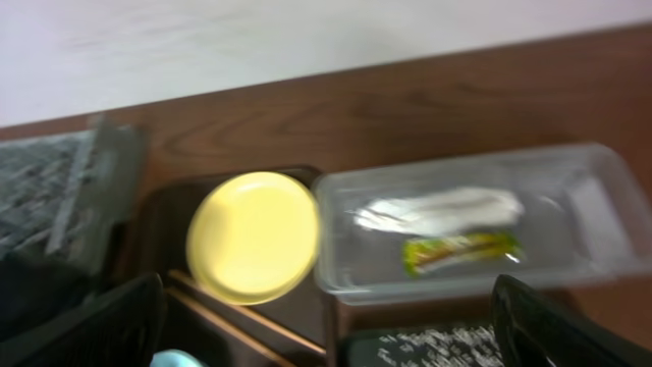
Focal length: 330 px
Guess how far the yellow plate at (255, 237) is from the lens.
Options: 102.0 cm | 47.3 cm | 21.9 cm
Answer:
47.3 cm
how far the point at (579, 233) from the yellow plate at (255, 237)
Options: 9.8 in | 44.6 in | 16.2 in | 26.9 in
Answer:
16.2 in
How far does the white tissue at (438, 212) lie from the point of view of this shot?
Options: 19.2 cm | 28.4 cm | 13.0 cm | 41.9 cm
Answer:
41.9 cm
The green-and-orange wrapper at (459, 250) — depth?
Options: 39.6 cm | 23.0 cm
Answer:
39.6 cm
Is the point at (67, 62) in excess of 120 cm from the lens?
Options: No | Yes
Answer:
No
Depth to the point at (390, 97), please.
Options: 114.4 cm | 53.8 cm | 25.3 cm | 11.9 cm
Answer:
53.8 cm
